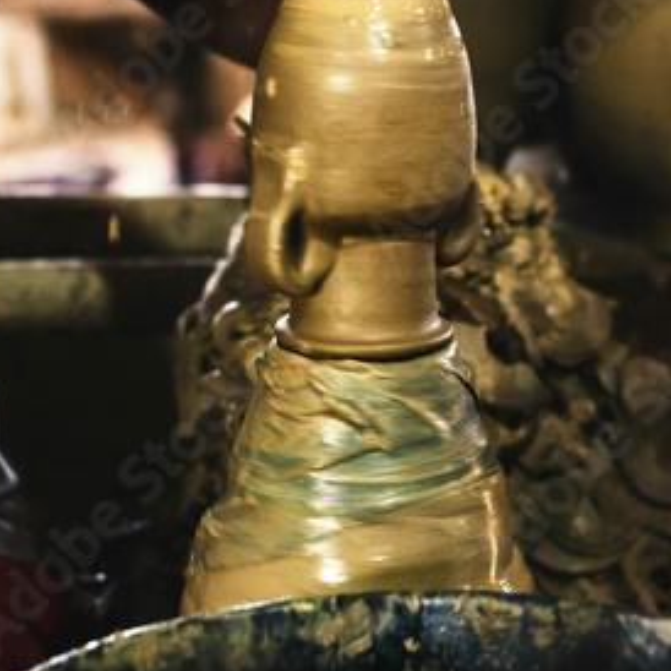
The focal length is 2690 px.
Operator: How far into the scene is the clay vase handle @ [290, 248], counting from the camera, in m?
Robot: 1.47
Operator: Depth of the point at [657, 566] from the viewer, in m?
Robot: 2.03
Operator: For this image, determine the depth of the tall clay vase @ [358, 236]. Measure in m.
Robot: 1.48
Operator: Camera-wise, the point at [478, 334] or the point at [275, 481], which is closer?
Robot: point at [275, 481]
Operator: Estimate the true distance between the tall clay vase @ [358, 236] and the clay vase handle @ [290, 248]. Measure in m.
Robot: 0.04
Operator: Please report the distance between the lens and the point at [446, 197]. Measure in m.
Robot: 1.48
Operator: how far the point at [446, 197] from the point at [478, 334]
Measure in m.
Robot: 0.58
